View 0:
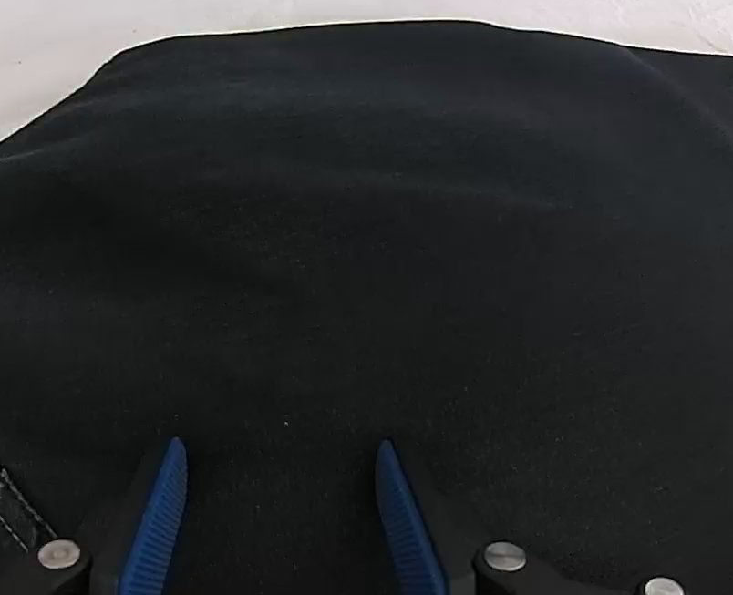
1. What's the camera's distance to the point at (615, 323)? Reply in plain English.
Close to 0.131 m.
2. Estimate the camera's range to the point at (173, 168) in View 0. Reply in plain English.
Roughly 0.129 m from the viewpoint.
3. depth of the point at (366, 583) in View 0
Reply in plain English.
0.100 m, roughly.
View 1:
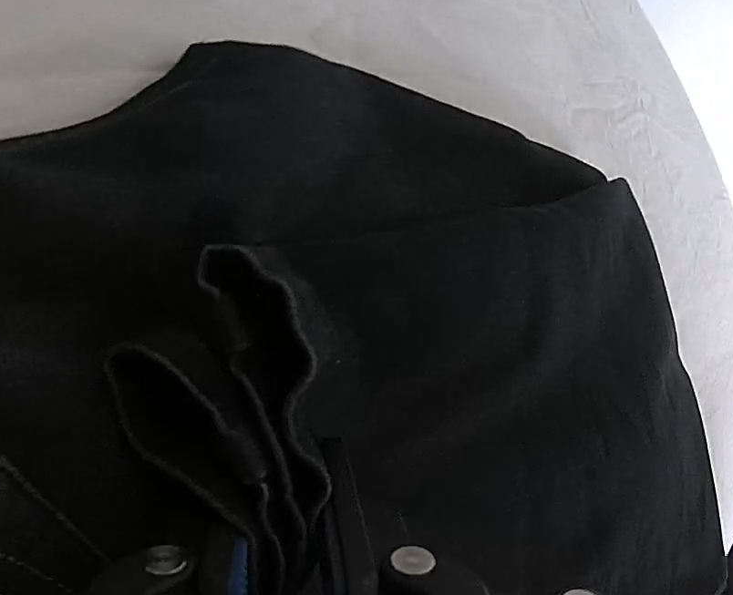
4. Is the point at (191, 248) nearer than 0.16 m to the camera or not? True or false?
True.
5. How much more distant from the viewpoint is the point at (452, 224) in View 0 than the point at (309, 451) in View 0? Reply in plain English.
About 0.026 m.
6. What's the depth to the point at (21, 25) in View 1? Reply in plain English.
It's 0.117 m away.
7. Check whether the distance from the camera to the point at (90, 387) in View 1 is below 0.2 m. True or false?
True.
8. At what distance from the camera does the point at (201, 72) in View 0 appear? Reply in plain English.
It's about 0.148 m away.
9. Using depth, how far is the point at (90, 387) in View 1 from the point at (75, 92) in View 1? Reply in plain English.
Roughly 0.076 m.
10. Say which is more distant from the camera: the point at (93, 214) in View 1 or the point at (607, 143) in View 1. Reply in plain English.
Farther: the point at (607, 143) in View 1
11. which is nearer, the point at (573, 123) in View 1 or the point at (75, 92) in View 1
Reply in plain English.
It looks like the point at (75, 92) in View 1 is nearer.
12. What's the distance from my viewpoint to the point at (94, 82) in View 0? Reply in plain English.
0.147 m from the camera.
